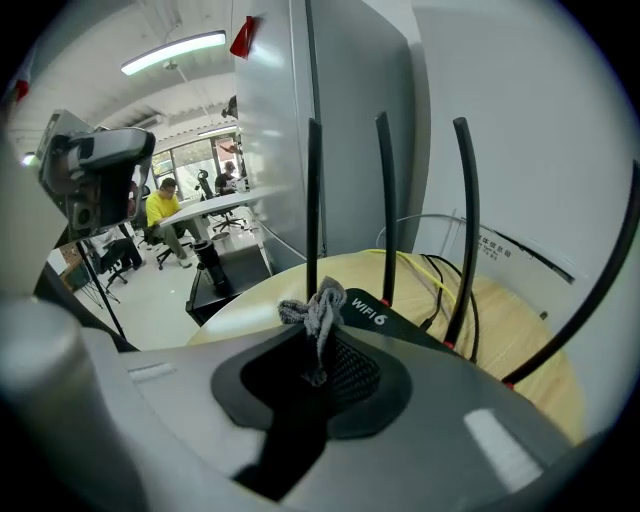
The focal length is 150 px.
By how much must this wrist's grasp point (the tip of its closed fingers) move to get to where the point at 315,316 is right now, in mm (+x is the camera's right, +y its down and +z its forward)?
(5, -6, -4)

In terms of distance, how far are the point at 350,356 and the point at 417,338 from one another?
0.271ft

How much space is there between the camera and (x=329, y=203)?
33.7 cm

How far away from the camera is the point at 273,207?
0.44 m

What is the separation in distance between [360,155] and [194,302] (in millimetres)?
764

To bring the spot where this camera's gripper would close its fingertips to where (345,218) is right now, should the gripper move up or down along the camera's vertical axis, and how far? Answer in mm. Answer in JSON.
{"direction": "up", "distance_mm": 138}

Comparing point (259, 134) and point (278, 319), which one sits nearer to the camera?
point (278, 319)

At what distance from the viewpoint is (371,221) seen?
18.59 inches

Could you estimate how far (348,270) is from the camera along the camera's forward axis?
0.893 feet

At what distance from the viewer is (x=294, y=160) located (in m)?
0.27

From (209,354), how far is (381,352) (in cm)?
8.2

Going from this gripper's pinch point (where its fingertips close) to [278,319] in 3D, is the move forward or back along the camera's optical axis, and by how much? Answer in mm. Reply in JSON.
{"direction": "forward", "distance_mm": 83}

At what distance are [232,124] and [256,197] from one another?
4.64 metres

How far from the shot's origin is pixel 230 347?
6.1cm

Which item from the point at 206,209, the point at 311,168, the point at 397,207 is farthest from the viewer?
the point at 206,209

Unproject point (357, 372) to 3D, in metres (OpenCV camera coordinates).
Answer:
(0.021, 0.065, 0.066)

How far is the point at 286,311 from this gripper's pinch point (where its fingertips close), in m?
0.02

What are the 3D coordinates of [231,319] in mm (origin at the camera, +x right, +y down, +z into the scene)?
(-126, 99, 188)

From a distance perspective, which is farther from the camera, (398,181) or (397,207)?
(397,207)

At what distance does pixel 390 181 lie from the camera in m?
0.11

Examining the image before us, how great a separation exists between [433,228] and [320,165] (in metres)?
0.39

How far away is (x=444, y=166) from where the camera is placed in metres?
0.27

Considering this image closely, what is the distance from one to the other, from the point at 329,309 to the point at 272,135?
383mm

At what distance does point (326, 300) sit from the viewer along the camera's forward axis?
110 millimetres

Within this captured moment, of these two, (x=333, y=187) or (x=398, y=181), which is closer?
(x=333, y=187)

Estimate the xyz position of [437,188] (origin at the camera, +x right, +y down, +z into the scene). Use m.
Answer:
(0.294, -0.154, 0.302)

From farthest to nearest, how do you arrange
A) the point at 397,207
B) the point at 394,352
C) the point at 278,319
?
the point at 397,207 → the point at 278,319 → the point at 394,352
